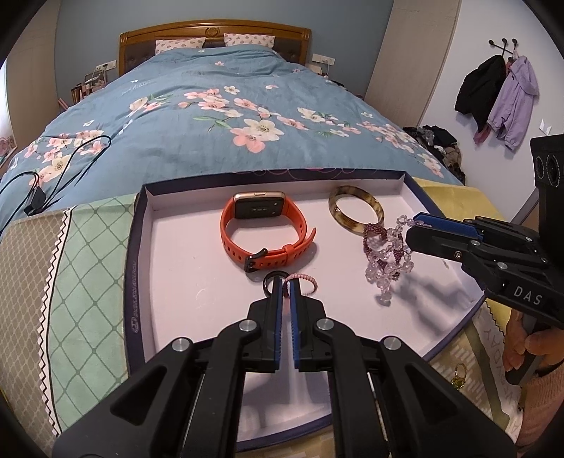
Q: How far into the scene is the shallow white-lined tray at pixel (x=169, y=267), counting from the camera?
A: Along the camera's viewing axis, the shallow white-lined tray at pixel (x=169, y=267) is 0.141 m out.
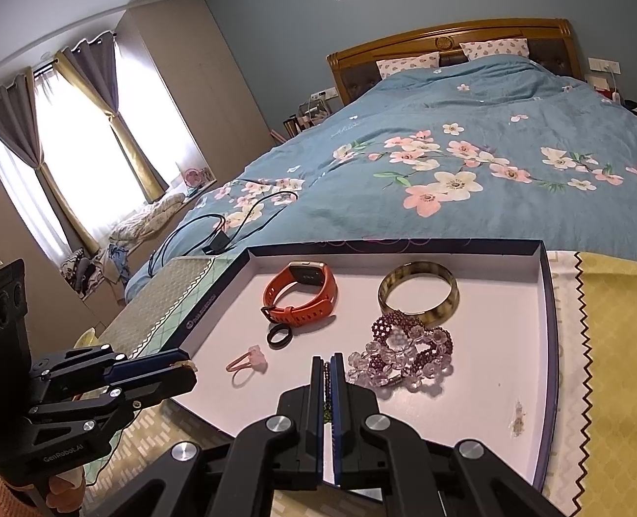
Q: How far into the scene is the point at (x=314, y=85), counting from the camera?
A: Along the camera's viewing axis, the point at (x=314, y=85) is 2.303 m out.
